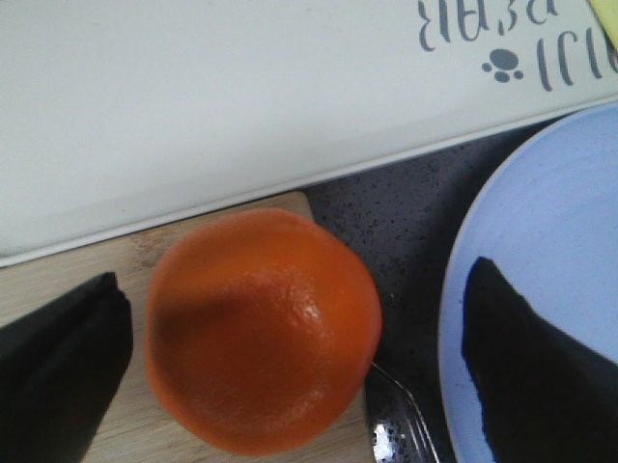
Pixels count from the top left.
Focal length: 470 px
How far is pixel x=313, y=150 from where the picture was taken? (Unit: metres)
About 0.22 m
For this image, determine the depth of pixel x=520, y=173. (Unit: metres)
About 0.20 m
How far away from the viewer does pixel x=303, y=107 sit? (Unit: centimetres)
About 23 cm
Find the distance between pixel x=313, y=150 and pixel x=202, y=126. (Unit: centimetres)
About 5 cm
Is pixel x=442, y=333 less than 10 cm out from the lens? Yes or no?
No
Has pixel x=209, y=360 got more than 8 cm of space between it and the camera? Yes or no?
Yes
